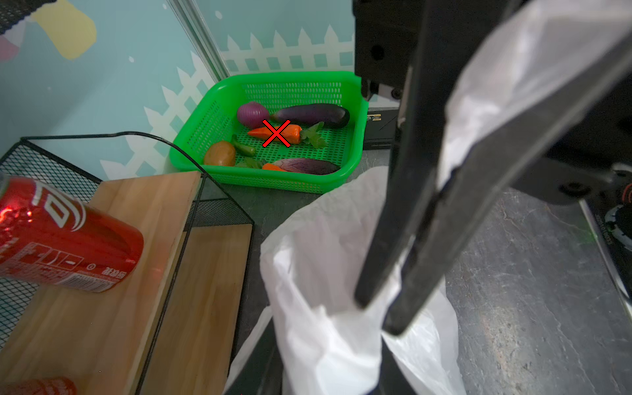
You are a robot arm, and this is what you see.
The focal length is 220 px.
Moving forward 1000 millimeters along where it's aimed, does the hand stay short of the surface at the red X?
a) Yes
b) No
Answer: b
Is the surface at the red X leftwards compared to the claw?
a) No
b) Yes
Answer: b
